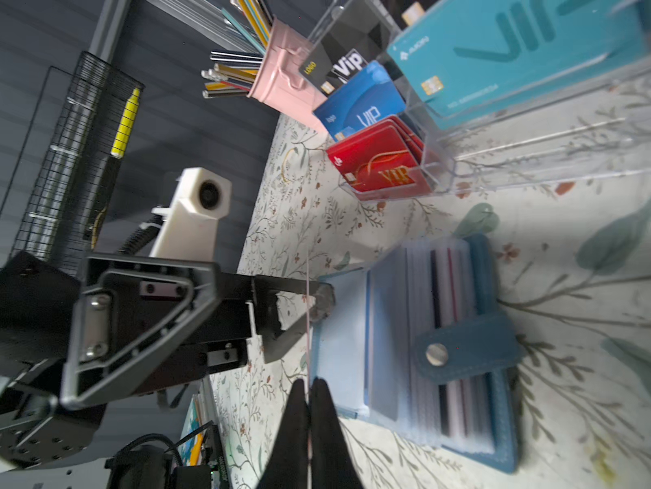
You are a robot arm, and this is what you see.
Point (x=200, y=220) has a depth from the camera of 21.0 cm.
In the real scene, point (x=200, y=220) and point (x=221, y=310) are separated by 6.7 cm, point to point.
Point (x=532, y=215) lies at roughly 14.4 cm from the camera.
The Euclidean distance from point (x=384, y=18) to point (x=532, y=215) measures 13.0 cm.
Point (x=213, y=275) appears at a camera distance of 11.0 cm.
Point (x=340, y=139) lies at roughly 24.1 cm from the camera.
